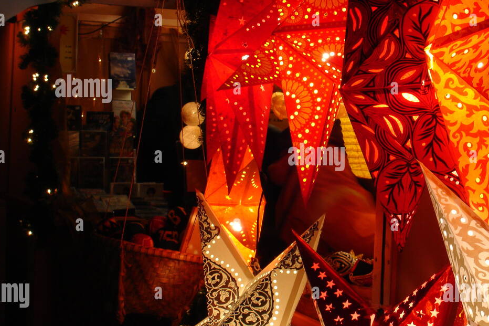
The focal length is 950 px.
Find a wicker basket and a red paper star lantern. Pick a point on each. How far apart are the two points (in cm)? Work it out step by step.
Wicker basket: pixel (152, 277), depth ≈ 239.6 cm
Red paper star lantern: pixel (243, 41), depth ≈ 189.7 cm
Gap in the image plane ≈ 58.7 cm
Depth gap = 239.6 - 189.7 = 49.9 cm
Straight-line distance = sqrt(gap in the image plane^2 + depth gap^2) = sqrt(58.7^2 + 49.9^2) = 77.0 cm
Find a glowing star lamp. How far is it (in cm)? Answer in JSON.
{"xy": [246, 322], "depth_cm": 187.7}
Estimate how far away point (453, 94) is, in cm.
150.7
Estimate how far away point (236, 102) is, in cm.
200.8
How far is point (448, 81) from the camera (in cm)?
150.6
